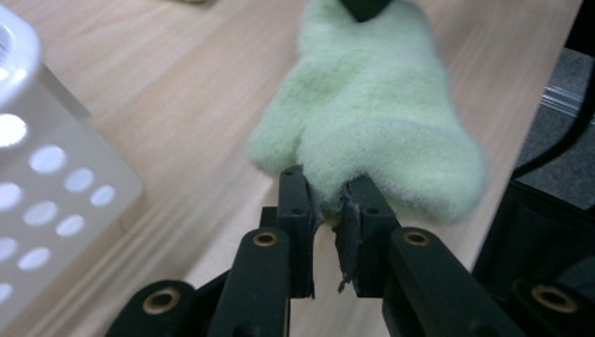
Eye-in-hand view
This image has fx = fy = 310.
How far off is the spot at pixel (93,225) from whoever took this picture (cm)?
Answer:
12.4 cm
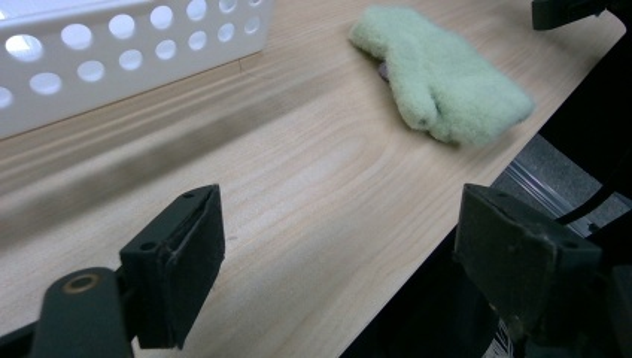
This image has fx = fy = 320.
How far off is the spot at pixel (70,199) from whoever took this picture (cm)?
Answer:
11.6 cm
